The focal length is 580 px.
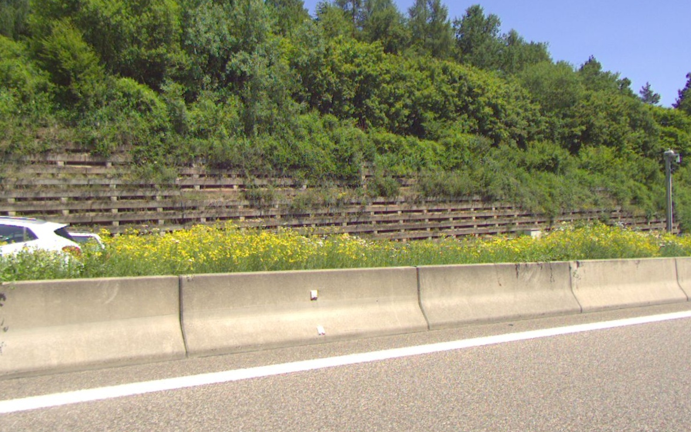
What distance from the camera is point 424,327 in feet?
25.8

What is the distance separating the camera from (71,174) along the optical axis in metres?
26.5

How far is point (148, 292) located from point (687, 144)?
82.8 metres

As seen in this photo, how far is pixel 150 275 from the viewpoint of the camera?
19.3ft

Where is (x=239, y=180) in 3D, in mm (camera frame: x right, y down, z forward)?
(-6172, -1981, 32834)

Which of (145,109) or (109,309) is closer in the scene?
(109,309)

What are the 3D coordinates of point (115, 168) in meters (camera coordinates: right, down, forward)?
(-11.74, -2.33, 28.22)

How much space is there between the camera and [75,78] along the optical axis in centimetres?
2752

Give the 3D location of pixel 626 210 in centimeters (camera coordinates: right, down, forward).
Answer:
(2550, -47, 5741)

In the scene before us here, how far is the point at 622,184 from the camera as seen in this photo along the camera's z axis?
189 feet

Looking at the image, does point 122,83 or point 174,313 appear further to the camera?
point 122,83

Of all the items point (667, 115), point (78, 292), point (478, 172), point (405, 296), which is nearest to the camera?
point (78, 292)

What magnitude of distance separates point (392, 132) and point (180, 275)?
36.3m

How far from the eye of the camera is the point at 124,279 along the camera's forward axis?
568 cm

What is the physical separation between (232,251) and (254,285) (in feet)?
1.64

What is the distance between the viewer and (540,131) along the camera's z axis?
5980 cm

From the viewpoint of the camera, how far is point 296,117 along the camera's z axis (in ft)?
118

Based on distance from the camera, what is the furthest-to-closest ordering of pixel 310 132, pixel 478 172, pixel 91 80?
pixel 478 172 > pixel 310 132 > pixel 91 80

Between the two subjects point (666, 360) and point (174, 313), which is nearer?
point (174, 313)

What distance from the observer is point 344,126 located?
127ft

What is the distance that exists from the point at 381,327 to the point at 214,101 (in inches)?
1301

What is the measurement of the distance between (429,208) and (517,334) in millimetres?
33800

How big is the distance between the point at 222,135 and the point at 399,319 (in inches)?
1048
